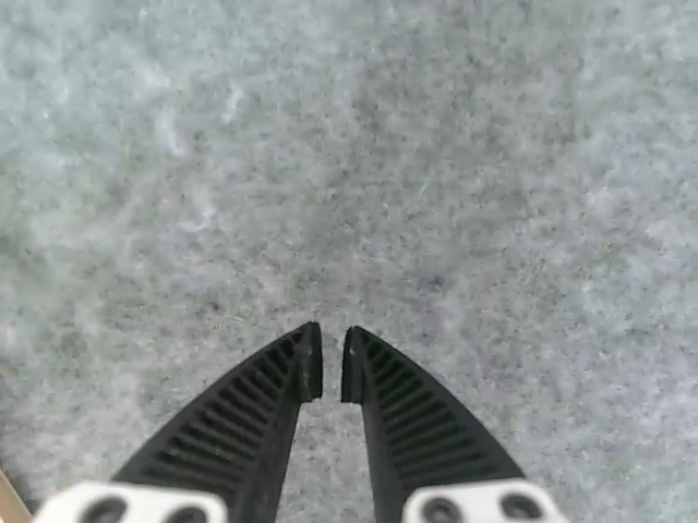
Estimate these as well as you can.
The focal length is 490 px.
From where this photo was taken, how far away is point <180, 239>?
About 0.148 m.
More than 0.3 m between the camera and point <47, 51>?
No.
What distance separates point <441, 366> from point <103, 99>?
About 0.127 m.
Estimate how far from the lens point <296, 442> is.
About 0.153 m.
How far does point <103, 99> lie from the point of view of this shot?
About 0.144 m.
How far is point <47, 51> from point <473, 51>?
About 0.122 m.
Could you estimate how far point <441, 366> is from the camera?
About 0.150 m.
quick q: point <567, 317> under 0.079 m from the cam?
No.
